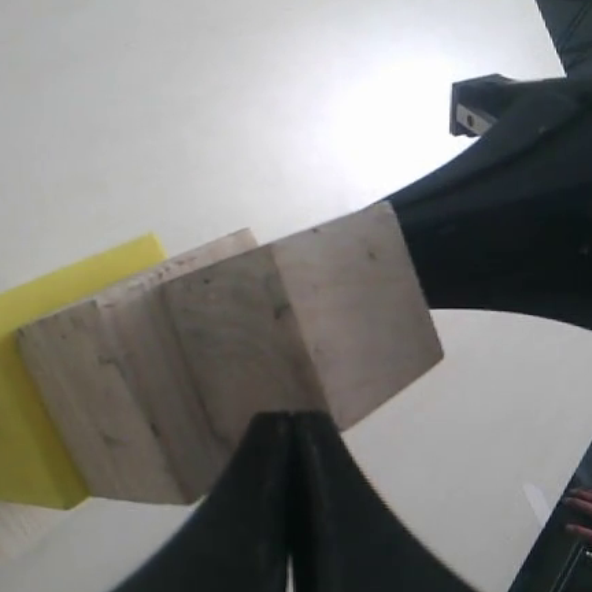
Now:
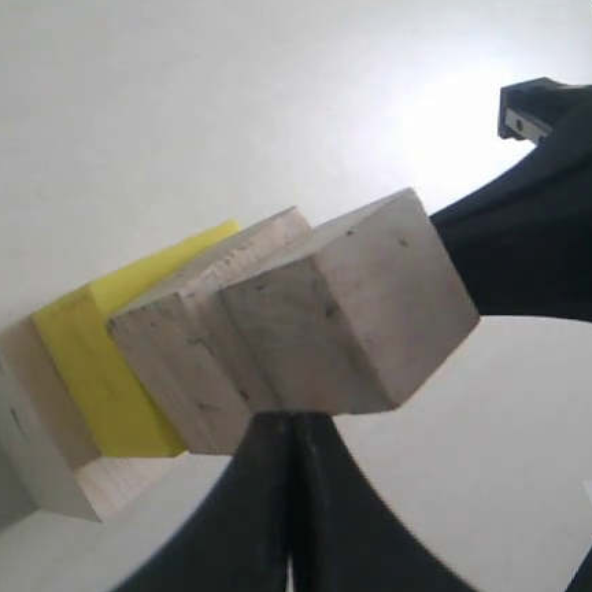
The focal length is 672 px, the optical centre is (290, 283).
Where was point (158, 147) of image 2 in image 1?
[75, 141]
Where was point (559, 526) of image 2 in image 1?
[499, 532]
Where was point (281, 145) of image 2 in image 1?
[213, 141]
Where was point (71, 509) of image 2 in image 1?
out of view
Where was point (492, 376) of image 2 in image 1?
[433, 381]
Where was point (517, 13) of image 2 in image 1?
[459, 8]
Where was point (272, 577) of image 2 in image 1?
on the gripper
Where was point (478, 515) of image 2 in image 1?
[419, 526]
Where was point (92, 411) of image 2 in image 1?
out of view
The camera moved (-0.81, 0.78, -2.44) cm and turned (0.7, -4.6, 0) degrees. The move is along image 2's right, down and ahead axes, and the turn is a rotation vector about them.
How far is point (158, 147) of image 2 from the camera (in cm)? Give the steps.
In image 1: (75, 141)
Lens distortion: small
Corrected for the turn = (75, 141) rotated by (-0.7, 4.6, 0) degrees = (134, 153)
Shift in x = 134 − 158 = -24 px
Pixels from centre = 134 − 290 = -156 px
Depth = (focal length × move right − pixels from centre × move ahead) ÷ shift = (672 × (-0.81) − (-156) × (-2.44)) ÷ (-24) = (-544.32 − 380.64) ÷ (-24) = -924.96 ÷ (-24) = 38.5 cm
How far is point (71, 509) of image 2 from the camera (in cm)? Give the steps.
In image 1: out of view, so can't triangulate
Depth ≈ 26.8 cm
